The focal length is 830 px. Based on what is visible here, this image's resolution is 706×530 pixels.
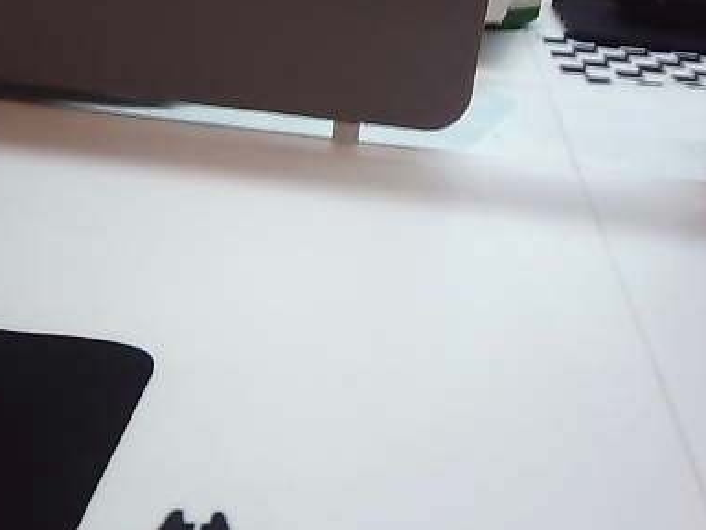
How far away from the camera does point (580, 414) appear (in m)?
0.444

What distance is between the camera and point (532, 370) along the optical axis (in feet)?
1.553

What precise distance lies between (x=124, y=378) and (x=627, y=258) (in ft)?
1.189

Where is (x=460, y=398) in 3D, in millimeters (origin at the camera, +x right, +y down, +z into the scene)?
(55, 69, 444)

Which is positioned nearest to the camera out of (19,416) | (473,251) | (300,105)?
(19,416)

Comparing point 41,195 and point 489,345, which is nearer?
point 489,345

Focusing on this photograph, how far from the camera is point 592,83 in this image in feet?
3.214

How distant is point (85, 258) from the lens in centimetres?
52.1

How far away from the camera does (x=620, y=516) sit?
0.385m

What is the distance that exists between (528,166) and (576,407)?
329 millimetres

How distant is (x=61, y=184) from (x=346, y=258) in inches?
8.94

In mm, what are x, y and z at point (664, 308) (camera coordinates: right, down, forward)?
(195, 26, 549)

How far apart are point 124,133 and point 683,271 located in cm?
45.3

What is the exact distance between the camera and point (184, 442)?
0.389 meters

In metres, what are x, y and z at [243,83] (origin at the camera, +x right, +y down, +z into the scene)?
(-0.094, -0.156, 0.708)

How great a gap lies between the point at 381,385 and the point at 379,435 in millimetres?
40

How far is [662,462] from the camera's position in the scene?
42.0cm

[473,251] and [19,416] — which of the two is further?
[473,251]

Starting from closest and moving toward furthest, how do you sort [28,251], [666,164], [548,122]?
[28,251] < [666,164] < [548,122]

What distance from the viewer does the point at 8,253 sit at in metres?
0.517

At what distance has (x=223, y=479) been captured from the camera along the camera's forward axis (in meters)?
0.373

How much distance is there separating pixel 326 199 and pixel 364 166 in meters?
0.076

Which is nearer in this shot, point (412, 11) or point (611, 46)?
point (412, 11)
